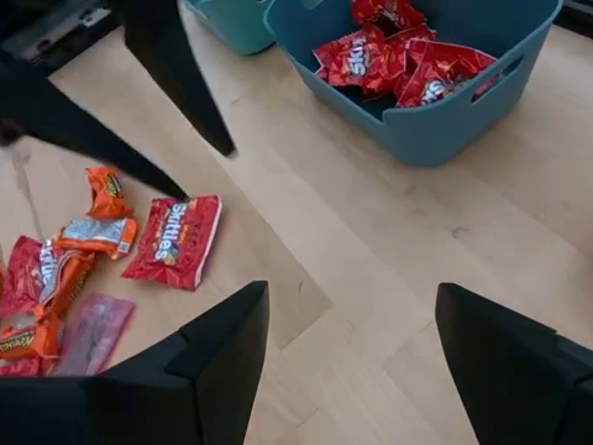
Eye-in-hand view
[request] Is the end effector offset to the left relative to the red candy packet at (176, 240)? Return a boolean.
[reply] False
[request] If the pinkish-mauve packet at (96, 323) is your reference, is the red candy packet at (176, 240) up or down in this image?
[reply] up
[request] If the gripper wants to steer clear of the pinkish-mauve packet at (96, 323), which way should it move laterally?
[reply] right
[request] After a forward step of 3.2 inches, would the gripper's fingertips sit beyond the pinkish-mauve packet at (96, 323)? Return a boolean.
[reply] False
